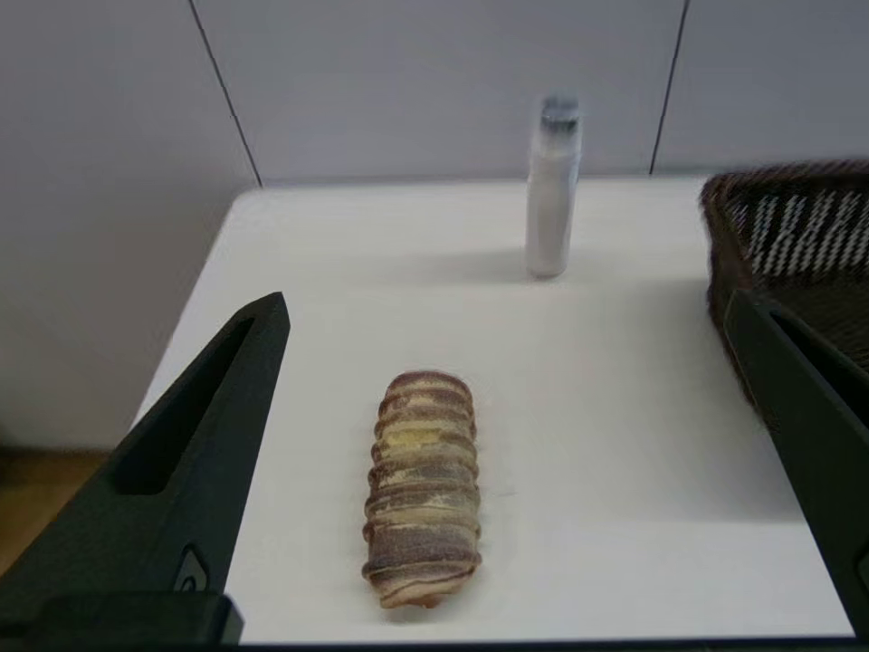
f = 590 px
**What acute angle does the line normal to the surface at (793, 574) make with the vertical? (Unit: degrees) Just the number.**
0

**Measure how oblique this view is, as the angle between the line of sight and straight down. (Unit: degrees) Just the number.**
42

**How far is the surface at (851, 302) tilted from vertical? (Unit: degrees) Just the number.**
89

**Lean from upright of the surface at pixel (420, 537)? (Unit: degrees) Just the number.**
84

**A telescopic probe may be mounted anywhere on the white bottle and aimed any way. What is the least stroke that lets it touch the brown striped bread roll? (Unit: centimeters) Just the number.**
15

